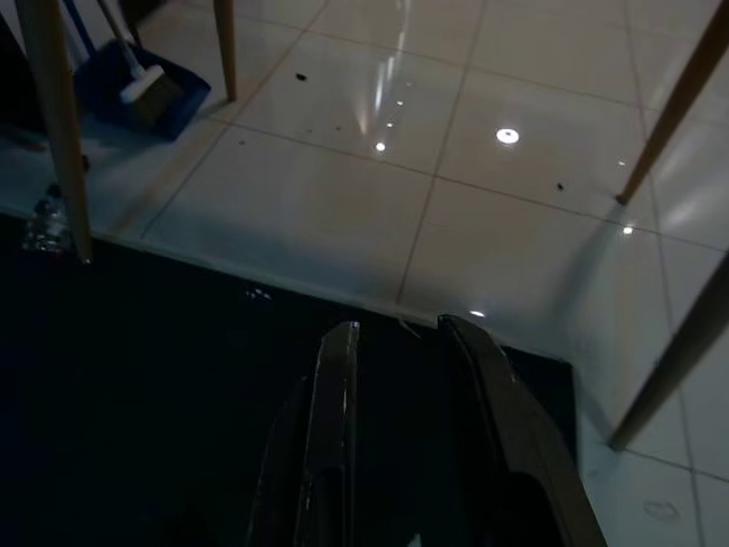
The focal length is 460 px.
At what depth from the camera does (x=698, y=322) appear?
1.918 feet

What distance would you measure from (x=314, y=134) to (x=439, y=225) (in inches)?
16.66

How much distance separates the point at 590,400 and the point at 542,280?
10.30 inches

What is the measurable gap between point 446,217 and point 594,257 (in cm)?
33.9

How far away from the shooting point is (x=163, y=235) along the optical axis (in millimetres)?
981

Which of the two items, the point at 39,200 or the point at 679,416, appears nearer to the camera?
the point at 679,416

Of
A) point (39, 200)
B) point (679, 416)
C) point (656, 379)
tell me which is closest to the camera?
point (656, 379)

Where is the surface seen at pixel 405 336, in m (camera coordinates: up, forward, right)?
(-0.119, 0.885, 0.075)

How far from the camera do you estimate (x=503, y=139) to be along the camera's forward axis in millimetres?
1272

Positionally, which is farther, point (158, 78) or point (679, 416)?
point (158, 78)

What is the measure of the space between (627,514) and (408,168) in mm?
826

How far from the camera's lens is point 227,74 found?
1198 mm

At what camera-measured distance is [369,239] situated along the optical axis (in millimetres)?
1021

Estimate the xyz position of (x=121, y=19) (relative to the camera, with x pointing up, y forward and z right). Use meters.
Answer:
(0.657, 1.211, -0.629)

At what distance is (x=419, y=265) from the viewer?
989 mm

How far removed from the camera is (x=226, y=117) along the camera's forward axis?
1234 millimetres

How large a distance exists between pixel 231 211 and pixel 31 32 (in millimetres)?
488

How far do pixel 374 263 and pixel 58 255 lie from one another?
0.629 meters

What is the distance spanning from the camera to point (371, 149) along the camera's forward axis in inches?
47.41

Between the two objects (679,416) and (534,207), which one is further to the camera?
(534,207)

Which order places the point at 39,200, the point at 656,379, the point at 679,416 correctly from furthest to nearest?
the point at 39,200 → the point at 679,416 → the point at 656,379

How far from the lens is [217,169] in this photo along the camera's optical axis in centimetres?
111.4

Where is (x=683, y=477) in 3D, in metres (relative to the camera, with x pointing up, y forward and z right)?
(-0.334, 0.776, 0.522)
